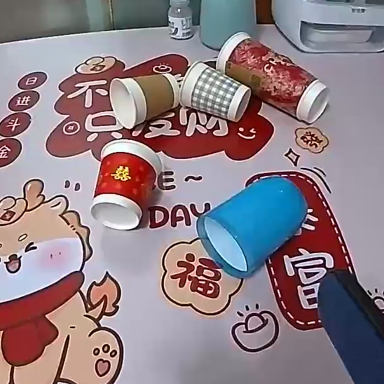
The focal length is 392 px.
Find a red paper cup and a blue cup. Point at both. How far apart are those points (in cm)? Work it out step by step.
Red paper cup: pixel (124, 192), depth ≈ 40.2 cm
Blue cup: pixel (251, 227), depth ≈ 35.1 cm
Difference in the image plane ≈ 12.4 cm
Depth difference = 40.2 − 35.1 = 5.1 cm
Distance = √(difference in the image plane² + depth difference²) = √(12.4² + 5.1²) = 13.4 cm
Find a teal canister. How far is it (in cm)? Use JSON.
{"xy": [227, 10], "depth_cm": 67.7}
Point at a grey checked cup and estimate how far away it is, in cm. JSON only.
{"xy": [215, 97], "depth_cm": 54.5}
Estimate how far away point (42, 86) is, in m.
0.683
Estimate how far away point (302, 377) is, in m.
0.289
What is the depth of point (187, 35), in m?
0.782
